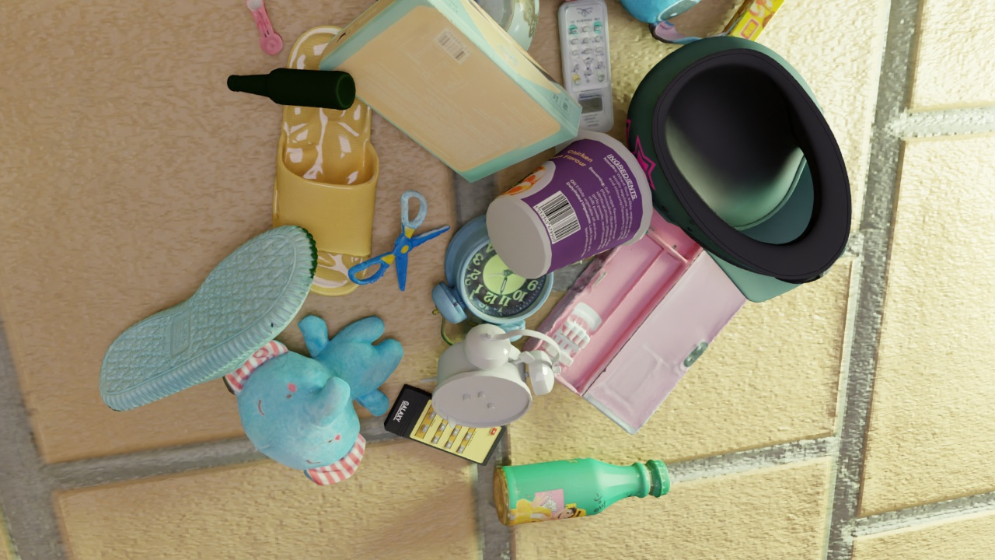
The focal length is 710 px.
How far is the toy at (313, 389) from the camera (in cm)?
73.7
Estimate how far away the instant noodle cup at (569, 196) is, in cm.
68.4
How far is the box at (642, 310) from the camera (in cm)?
82.3
